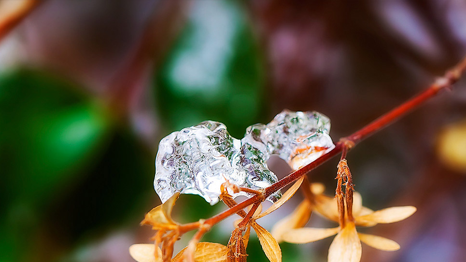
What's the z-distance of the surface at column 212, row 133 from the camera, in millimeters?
The camera is 87 mm from the surface at column 212, row 133.
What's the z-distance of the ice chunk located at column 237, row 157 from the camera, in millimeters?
The camera is 89 mm from the ice chunk located at column 237, row 157.
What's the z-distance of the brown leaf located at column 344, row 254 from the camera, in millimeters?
The camera is 88 mm from the brown leaf located at column 344, row 254.
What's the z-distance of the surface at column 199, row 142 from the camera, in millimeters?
The camera is 86 mm from the surface at column 199, row 142.
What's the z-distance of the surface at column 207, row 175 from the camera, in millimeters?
The camera is 85 mm from the surface at column 207, row 175.
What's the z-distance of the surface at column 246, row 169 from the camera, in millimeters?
The camera is 88 mm from the surface at column 246, row 169.
